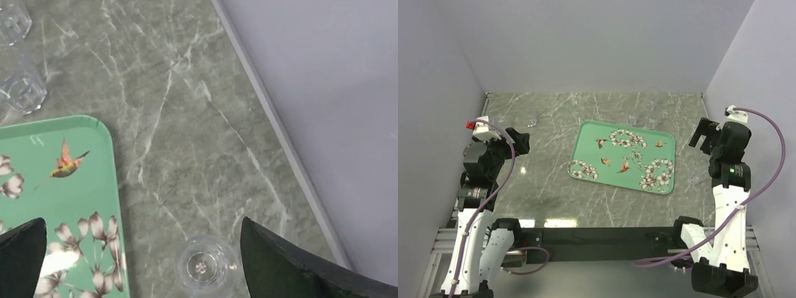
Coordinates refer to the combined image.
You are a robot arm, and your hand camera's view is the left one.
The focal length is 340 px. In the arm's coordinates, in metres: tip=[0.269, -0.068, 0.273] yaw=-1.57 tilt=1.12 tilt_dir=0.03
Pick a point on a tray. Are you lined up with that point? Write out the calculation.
Tray: pixel (102, 135)
Spot straight below the gripper: (168, 255)
Gap right in the image: about -0.083 m
Gap up in the image: about 0.151 m
Image right, in the arm's axes = (cos(yaw), sin(yaw)) = (cos(-1.57), sin(-1.57)) = (0.001, -1.000)
Image up, in the arm's axes = (-sin(yaw), cos(yaw)) = (1.000, 0.001)
Move = gap right * image right + gap up * image up = -0.083 * (0.001, -1.000) + 0.151 * (1.000, 0.001) = (0.151, 0.083) m
New position = tip + move = (0.269, -0.068) + (0.151, 0.083) = (0.420, 0.015) m
Length of the move = sqrt(0.151^2 + 0.083^2) = 0.172 m
Lined up (within 0.02 m)? 0.172 >= 0.02, so no
